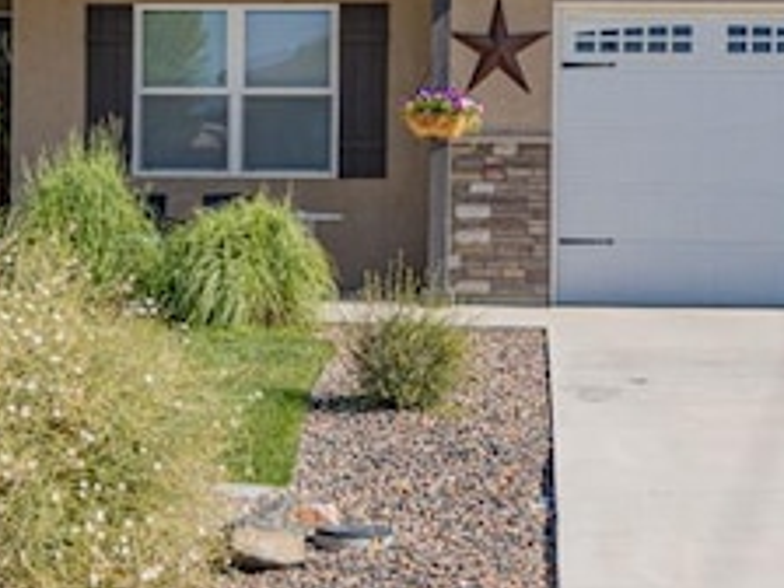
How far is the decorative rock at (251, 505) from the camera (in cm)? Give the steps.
Edge pixels: (221, 505), (292, 500)
True size ≈ 30.5 cm
Size in pixels = sqrt((292 - 221)^2 + (505 - 500)^2) = 71 px
Focal length ≈ 2060 px
Depth = focal length * true size / size in pixels = 2060 * 30.5 / 71 = 884.9 cm
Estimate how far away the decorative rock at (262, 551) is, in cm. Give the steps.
Edge pixels: (227, 548), (307, 548)
True size ≈ 32.4 cm
Size in pixels = 307 - 227 = 80 px
Depth = focal length * true size / size in pixels = 2060 * 32.4 / 80 = 834.3 cm
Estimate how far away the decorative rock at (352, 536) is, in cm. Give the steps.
Edge pixels: (310, 542), (393, 534)
True size ≈ 35.9 cm
Size in pixels = sqrt((393 - 310)^2 + (542 - 534)^2) = 83 px
Depth = focal length * true size / size in pixels = 2060 * 35.9 / 83 = 891.0 cm
